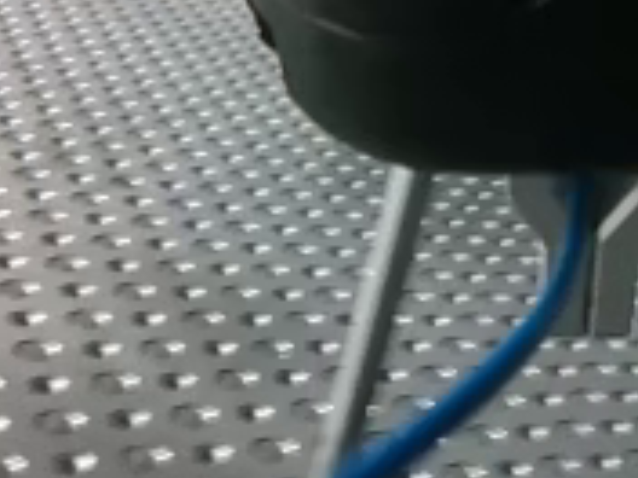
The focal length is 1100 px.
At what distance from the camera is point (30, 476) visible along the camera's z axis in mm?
227

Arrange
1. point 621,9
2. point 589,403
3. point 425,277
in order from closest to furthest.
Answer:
point 621,9, point 589,403, point 425,277

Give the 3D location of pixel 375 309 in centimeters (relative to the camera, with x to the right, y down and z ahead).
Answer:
(1.0, 1.3, 20.2)

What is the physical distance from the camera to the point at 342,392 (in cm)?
21.0

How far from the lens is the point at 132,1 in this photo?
0.567 meters

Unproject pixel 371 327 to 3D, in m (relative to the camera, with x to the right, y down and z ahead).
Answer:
(0.010, 0.016, 0.203)

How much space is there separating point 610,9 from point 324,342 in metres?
0.228

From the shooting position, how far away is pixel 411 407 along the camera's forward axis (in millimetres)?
280

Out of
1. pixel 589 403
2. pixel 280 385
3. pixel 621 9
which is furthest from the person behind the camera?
pixel 589 403

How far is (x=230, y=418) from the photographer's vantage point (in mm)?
258

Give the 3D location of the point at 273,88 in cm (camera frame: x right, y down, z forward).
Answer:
(-1.9, -6.6, 49.5)

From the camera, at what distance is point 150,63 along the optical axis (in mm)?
484

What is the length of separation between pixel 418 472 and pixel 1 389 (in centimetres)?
9.2

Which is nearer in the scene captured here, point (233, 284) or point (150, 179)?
point (233, 284)

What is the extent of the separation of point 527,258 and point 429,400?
118 millimetres

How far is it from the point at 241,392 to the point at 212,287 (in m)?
0.052

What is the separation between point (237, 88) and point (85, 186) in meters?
0.140

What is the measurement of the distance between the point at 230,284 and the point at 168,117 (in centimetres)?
13.1

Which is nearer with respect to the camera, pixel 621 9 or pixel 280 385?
pixel 621 9

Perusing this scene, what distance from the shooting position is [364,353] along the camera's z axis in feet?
0.673

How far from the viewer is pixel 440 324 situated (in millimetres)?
328

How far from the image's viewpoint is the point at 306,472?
0.803ft
